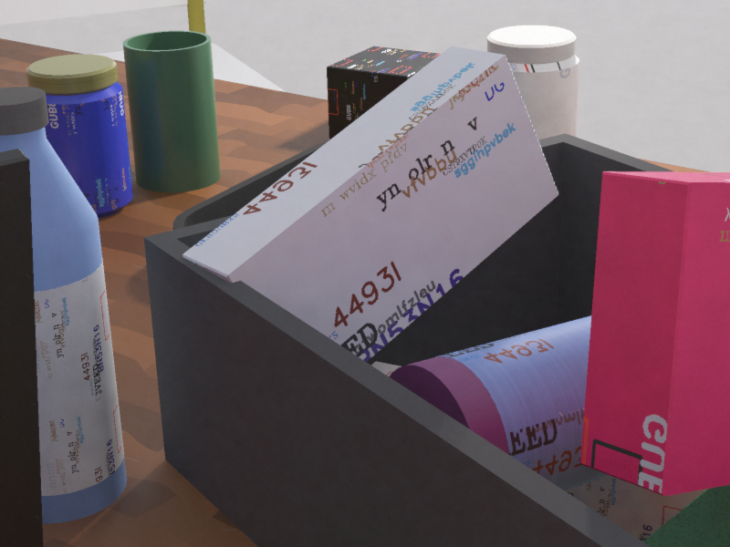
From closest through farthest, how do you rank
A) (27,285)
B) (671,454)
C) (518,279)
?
(671,454)
(27,285)
(518,279)

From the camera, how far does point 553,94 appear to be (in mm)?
1047

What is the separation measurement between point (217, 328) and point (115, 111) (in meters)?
0.433

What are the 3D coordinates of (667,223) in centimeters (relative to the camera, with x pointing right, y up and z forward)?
(9.3, 1.5, 42.4)

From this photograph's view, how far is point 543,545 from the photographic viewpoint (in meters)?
0.427

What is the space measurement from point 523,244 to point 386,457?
0.292 metres

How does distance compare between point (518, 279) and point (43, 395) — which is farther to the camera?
point (518, 279)

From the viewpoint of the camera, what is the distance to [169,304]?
2.081 feet

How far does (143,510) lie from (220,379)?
8.6 centimetres

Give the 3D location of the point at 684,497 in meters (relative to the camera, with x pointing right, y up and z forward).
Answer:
(0.137, -0.096, 0.585)

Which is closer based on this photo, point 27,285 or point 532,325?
point 27,285

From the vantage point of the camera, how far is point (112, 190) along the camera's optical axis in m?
1.002

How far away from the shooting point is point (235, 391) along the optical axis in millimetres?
595

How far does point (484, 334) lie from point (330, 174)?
0.613 ft

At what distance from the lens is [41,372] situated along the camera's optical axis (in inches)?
23.89

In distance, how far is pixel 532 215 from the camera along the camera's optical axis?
0.685 meters

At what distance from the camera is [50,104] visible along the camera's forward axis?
3.172 ft

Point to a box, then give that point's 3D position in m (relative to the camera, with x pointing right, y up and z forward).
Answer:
(392, 204), at (0.013, 0.032, 0.631)
